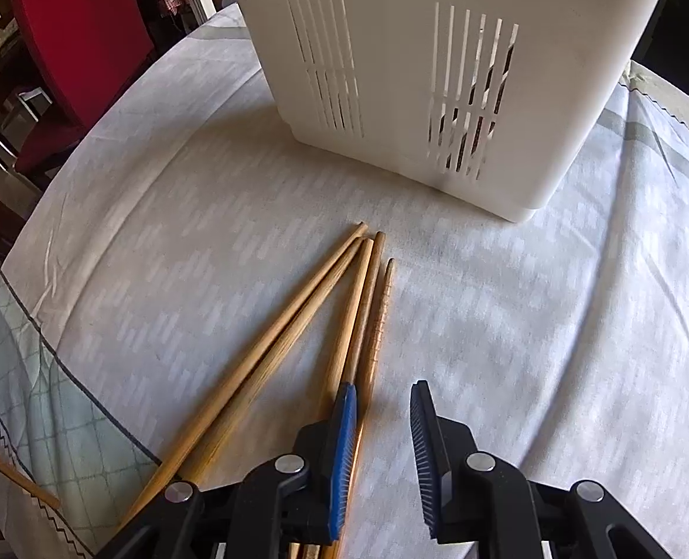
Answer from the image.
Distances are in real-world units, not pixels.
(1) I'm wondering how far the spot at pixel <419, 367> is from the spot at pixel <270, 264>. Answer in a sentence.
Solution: They're about 7.8 centimeters apart.
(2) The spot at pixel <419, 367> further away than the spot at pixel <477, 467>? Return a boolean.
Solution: true
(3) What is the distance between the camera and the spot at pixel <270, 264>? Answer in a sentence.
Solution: That's 15.9 centimeters.
